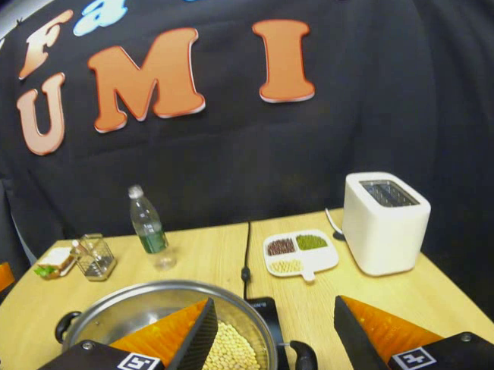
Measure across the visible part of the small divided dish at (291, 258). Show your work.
Real span ≈ 16.5 cm
Edge pixels: (265, 262), (336, 251)
Span in pixels = √((336 − 265)² + (262 − 251)²) = 72 px
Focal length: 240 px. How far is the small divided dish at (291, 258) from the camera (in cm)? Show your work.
Depth = focal length × real span ÷ span in pixels = 240 × 16.5 ÷ 72 = 55.0 cm
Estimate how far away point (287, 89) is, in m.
0.656
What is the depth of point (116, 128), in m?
0.618
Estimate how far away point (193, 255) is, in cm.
59.0
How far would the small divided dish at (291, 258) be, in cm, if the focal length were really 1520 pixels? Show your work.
Depth = focal length × real span ÷ span in pixels = 1520 × 16.5 ÷ 72 = 348.3 cm
